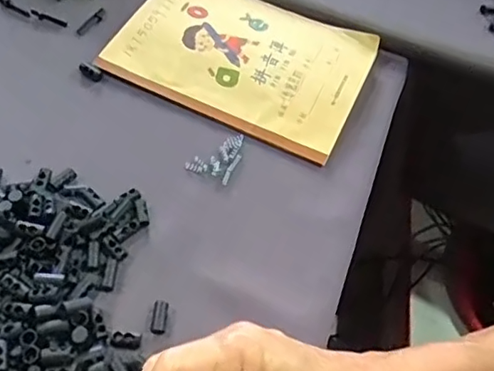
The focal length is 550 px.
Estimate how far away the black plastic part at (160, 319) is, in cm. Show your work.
Opposite edges: (161, 300), (157, 335)
True size ≈ 2.1 cm
Apparent size = sqrt((161 - 157)^2 + (335 - 300)^2) = 35 px
Distance = focal length * true size / apparent size = 550 * 2.1 / 35 = 33.0 cm
